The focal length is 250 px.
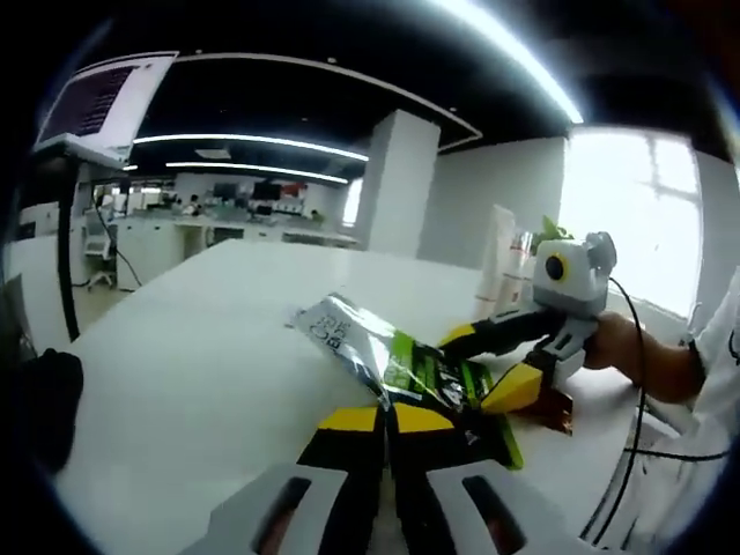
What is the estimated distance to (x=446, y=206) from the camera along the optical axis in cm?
341.0

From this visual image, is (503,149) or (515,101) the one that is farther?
(503,149)

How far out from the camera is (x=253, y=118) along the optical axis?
292.0cm

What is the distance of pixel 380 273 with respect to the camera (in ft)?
1.952

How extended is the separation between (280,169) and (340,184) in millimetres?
1469

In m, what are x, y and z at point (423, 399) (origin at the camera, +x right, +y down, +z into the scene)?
(0.023, 0.058, 0.122)

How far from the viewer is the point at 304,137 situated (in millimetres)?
3708

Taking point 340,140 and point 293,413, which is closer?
point 293,413

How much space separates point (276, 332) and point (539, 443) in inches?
8.79

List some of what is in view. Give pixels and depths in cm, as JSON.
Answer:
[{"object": "pouch", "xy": [430, 382], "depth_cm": 13.5}]

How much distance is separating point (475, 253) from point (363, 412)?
316.4 cm

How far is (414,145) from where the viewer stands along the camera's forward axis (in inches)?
105.81

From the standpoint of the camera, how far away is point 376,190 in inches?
110.42

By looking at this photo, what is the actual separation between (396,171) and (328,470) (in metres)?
3.065

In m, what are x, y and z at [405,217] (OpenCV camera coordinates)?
(0.295, -0.910, 2.950)

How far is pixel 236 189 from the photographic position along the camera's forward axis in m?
4.409

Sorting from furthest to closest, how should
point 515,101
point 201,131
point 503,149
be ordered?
point 201,131 > point 503,149 > point 515,101

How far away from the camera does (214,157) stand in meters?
3.863
